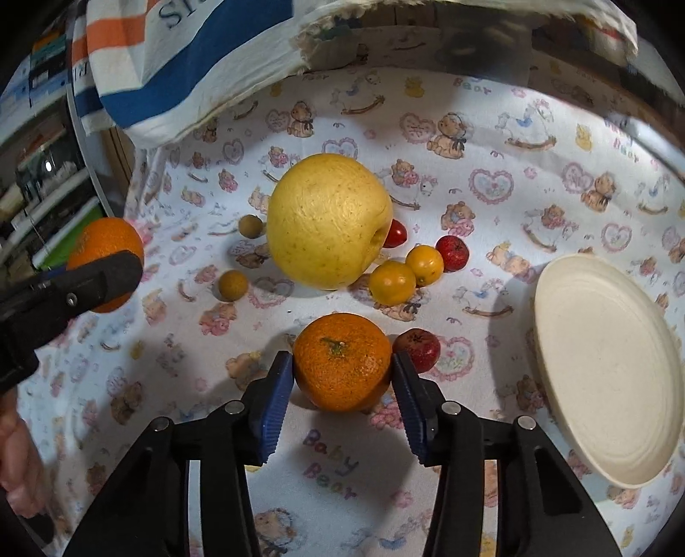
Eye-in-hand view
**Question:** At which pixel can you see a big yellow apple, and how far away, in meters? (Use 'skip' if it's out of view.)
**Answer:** (328, 220), 0.13 m

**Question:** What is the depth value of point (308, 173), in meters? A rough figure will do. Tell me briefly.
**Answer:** Approximately 0.14 m.

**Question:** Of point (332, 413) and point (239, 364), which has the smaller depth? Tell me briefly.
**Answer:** That would be point (332, 413).

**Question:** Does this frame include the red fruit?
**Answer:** yes

